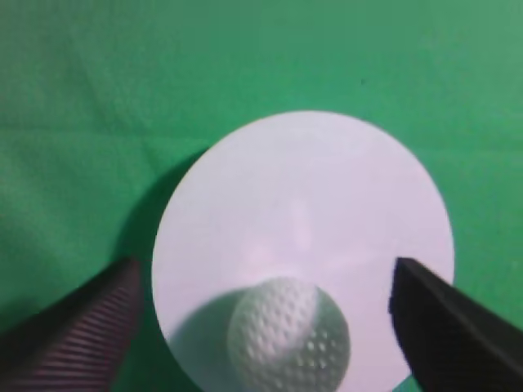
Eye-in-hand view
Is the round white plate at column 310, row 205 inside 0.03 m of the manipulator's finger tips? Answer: No
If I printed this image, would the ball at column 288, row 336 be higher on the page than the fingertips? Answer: No
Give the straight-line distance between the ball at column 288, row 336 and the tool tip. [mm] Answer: About 17 mm
